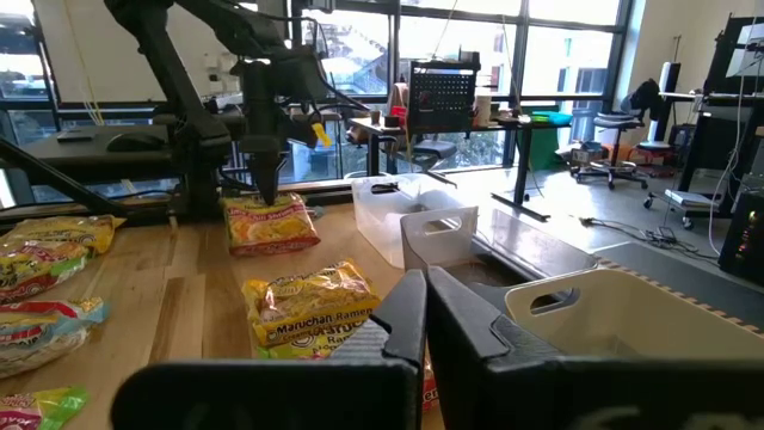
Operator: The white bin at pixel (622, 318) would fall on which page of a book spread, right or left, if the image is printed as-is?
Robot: right
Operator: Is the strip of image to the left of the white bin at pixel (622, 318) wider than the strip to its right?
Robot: yes
